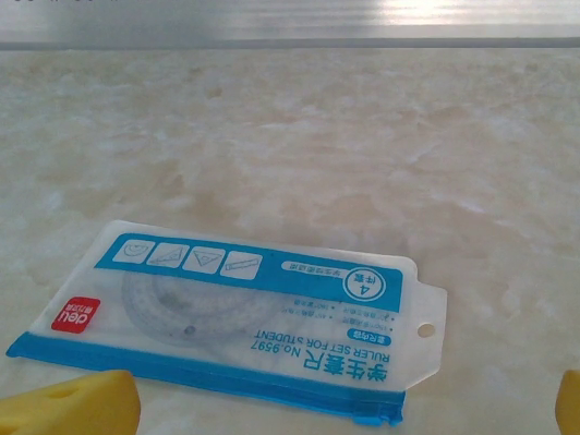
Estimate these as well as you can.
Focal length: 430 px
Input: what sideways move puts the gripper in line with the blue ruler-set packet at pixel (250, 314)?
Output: 0.045 m left
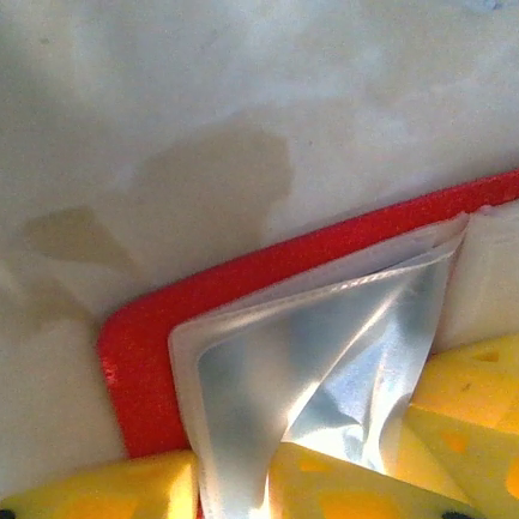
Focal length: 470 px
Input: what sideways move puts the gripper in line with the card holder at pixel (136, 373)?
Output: 0.013 m left
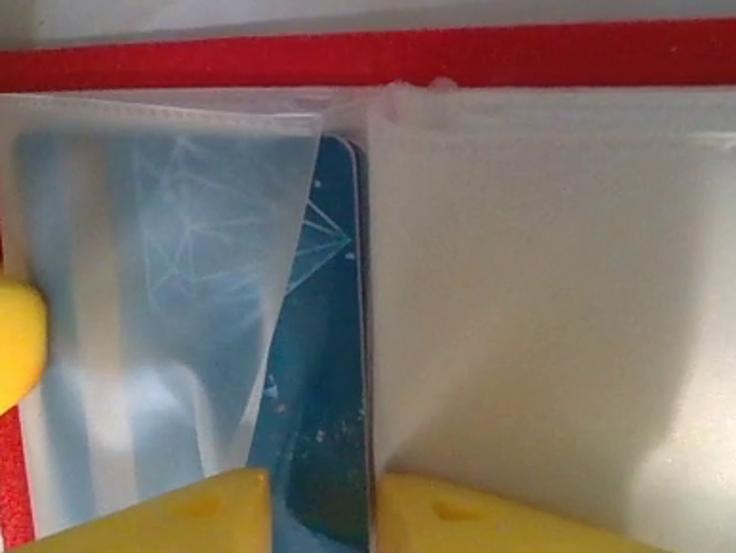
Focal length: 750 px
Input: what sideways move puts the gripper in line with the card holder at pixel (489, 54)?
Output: 0.015 m right
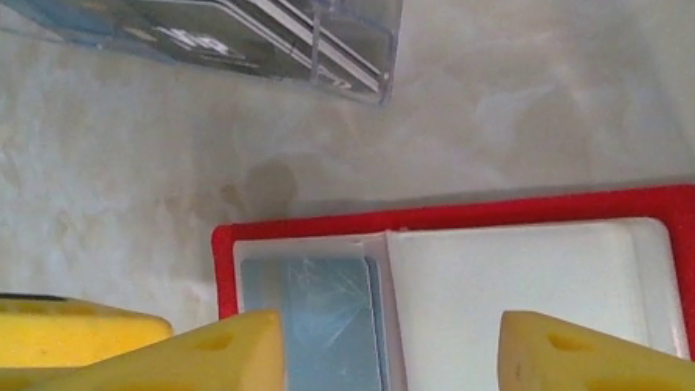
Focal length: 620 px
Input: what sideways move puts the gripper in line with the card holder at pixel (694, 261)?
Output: 0.062 m right
